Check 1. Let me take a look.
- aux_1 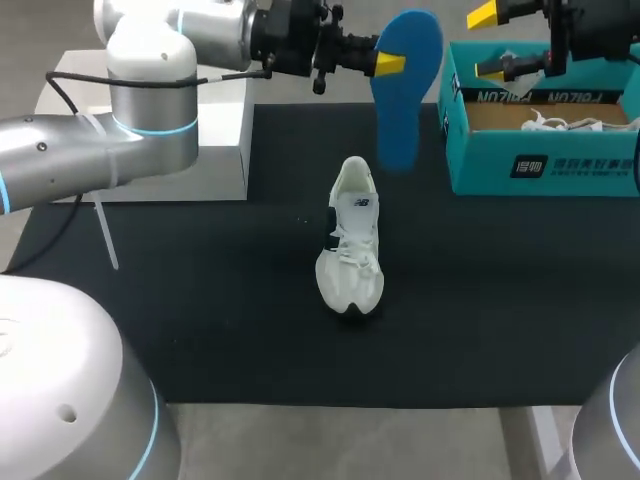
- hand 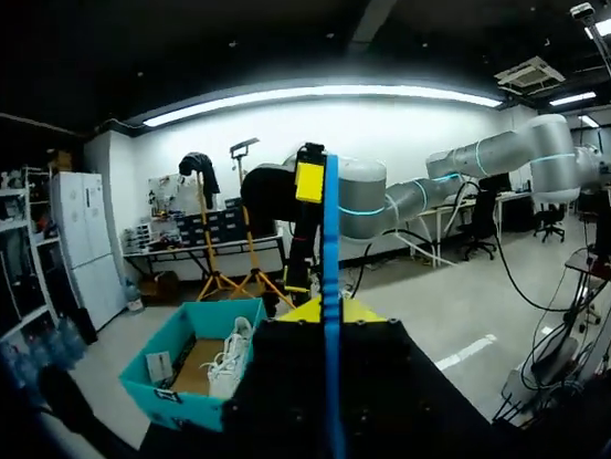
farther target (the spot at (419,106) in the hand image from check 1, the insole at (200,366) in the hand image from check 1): spot at (419,106) in the hand image from check 1
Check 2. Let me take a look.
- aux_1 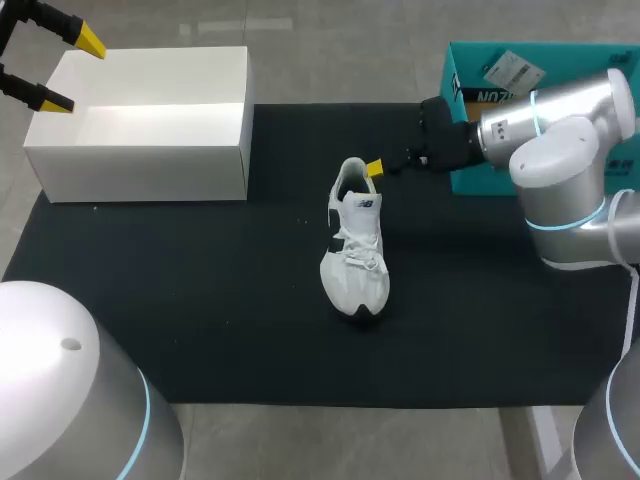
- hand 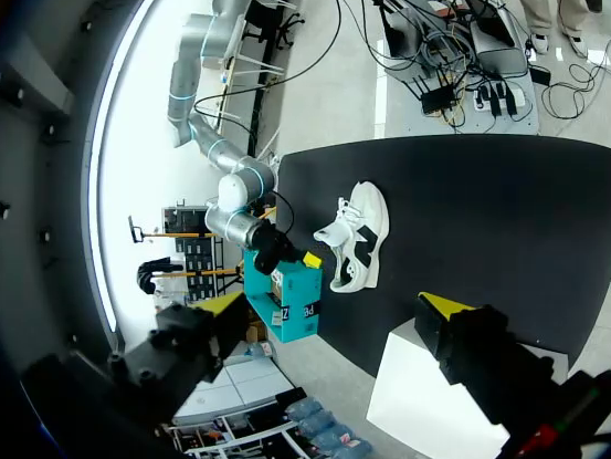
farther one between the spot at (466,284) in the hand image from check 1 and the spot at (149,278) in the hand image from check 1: spot at (149,278) in the hand image from check 1
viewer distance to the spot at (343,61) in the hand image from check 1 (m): 2.6
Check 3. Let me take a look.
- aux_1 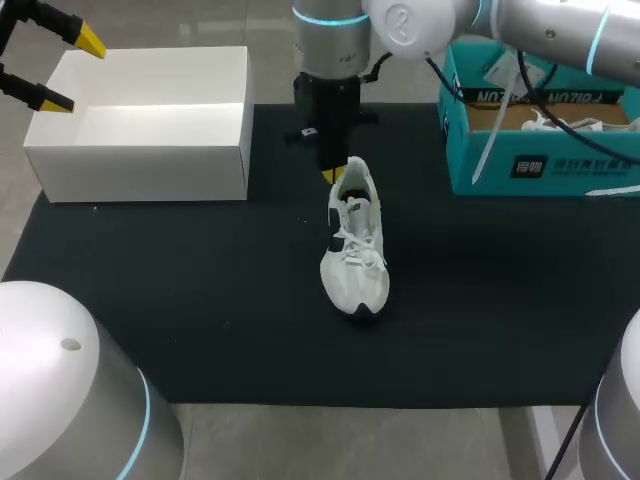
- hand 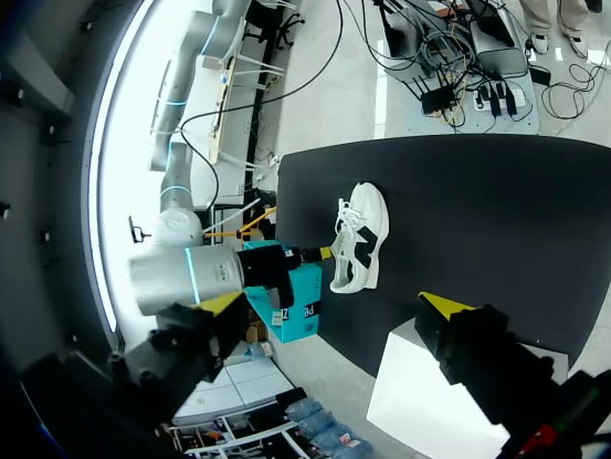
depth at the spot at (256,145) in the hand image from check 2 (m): 3.5
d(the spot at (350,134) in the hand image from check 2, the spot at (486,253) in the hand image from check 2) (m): 1.6
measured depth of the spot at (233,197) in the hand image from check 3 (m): 3.5
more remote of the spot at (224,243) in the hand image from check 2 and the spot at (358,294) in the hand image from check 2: spot at (224,243) in the hand image from check 2
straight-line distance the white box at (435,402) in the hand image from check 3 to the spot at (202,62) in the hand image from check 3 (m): 4.1
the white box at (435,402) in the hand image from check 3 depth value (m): 0.3
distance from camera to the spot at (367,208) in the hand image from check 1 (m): 0.4
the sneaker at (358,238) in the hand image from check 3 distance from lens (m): 0.5
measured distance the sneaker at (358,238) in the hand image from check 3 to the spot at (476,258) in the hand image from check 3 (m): 0.3
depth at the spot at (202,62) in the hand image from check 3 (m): 2.6
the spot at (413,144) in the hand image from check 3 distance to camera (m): 0.5
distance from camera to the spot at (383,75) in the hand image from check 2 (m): 1.3
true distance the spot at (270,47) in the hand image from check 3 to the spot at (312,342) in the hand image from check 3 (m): 4.5
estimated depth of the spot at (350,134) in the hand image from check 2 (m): 1.7
